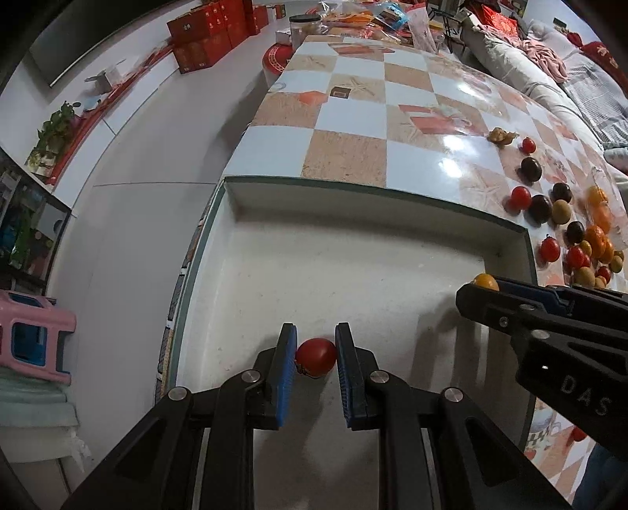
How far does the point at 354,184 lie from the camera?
13.3 centimetres

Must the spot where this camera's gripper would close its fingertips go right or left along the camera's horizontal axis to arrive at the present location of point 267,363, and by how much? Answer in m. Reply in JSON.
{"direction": "left", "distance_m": 0.020}

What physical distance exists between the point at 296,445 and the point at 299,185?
15.4 centimetres

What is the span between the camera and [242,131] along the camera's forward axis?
960 millimetres

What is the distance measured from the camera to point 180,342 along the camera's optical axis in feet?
0.354

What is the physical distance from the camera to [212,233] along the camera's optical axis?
0.130 m

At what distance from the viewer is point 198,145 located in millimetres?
942

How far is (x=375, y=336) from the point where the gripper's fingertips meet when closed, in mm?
35

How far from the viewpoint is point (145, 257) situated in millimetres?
772

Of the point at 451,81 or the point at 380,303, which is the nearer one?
the point at 380,303

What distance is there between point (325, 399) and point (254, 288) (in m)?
0.078

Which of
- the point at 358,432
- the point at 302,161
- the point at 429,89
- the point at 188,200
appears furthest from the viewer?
the point at 188,200

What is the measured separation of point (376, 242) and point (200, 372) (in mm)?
136

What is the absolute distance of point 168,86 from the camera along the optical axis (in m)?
1.190

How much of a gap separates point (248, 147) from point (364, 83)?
0.540ft

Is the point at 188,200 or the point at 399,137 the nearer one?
the point at 399,137

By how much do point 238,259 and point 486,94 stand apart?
409mm

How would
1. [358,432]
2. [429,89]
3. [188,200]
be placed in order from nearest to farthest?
[358,432]
[429,89]
[188,200]

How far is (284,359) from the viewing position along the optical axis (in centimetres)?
9.0

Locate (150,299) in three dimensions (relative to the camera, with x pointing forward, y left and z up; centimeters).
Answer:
(72.4, 60.1, -11.2)

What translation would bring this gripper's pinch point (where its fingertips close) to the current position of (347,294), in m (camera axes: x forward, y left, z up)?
(0.012, -0.018, 0.019)

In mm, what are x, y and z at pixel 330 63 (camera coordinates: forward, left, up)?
(238, -18, 274)

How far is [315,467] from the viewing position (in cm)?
10.8

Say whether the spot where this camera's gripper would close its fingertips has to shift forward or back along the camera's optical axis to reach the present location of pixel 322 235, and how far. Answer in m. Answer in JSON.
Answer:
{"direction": "forward", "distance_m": 0.025}

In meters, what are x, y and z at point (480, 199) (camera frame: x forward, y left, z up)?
(0.168, -0.141, 0.059)

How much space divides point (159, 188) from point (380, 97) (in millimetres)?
1025

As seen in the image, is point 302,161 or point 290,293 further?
point 302,161
